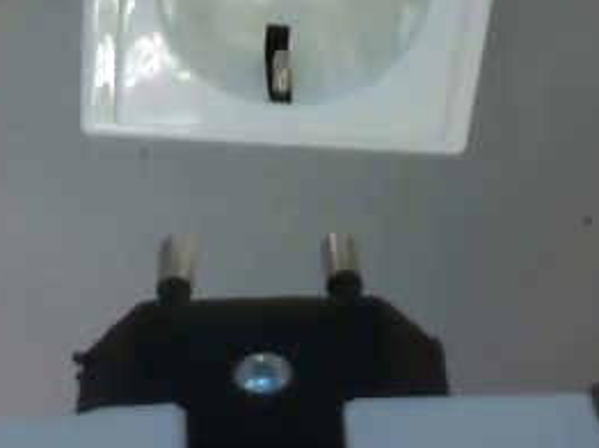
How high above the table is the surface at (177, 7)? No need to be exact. 2 inches.
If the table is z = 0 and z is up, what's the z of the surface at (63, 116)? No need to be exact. 0 inches.
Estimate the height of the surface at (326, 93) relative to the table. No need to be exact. 2 inches.
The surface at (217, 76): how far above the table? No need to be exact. 2 inches.
